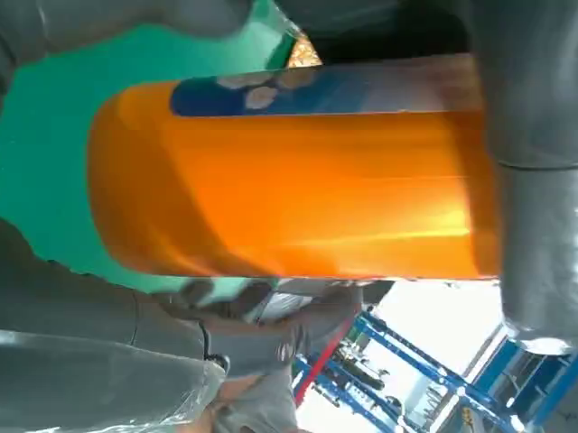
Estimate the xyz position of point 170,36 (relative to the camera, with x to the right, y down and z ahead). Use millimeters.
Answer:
(-90, -137, 289)

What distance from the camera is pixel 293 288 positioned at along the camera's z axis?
0.998 m

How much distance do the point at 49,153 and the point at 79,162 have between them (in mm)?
26

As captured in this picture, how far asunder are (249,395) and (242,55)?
0.981 m

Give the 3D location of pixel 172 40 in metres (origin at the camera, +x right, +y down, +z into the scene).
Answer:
(-0.089, -0.135, 0.292)

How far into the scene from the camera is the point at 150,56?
0.924ft

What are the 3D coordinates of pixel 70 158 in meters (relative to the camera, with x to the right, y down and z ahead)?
(-0.155, -0.041, 0.265)

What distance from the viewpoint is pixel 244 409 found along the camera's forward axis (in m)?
1.033

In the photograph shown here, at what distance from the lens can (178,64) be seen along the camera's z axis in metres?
0.311

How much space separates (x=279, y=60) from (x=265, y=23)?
6.0cm

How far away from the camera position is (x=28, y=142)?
0.232 m

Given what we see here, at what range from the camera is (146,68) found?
0.933ft

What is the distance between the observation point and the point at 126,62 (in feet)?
0.876

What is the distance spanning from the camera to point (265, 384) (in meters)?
1.141

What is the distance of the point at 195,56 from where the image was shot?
322 millimetres
